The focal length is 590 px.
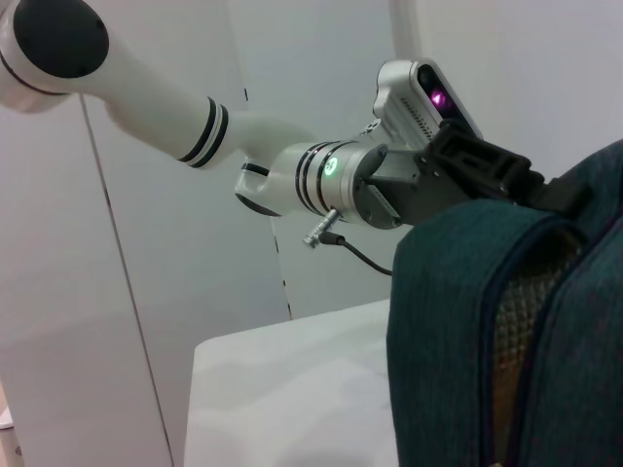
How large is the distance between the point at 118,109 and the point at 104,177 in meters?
1.20

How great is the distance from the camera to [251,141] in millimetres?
489

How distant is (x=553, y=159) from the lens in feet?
2.83

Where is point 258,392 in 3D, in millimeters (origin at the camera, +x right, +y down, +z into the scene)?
(-58, 154, 577)

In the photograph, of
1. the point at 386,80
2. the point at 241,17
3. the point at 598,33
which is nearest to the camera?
the point at 386,80

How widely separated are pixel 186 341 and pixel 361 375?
3.936ft

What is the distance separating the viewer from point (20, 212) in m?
1.57

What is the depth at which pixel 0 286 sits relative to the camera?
161.2 cm

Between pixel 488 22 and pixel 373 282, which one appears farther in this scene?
pixel 373 282

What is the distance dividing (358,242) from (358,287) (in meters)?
0.17

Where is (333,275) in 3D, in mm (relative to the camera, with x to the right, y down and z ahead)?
(43, 114, 1651)

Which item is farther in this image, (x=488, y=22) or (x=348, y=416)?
(x=488, y=22)

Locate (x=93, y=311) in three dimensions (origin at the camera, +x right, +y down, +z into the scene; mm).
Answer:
(-621, 212, 1647)

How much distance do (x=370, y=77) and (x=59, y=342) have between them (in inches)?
43.90

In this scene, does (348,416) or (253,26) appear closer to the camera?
(348,416)

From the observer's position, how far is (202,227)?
1616 millimetres

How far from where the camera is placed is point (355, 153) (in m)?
0.38

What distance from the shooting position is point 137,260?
1.62 metres

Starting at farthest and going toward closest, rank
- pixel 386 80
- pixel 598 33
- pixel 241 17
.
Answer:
pixel 241 17 > pixel 598 33 > pixel 386 80

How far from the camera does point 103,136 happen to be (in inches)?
60.50

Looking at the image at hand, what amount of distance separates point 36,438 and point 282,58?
4.280 ft

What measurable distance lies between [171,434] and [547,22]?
4.908 ft

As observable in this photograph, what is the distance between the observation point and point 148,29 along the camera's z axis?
1.39m
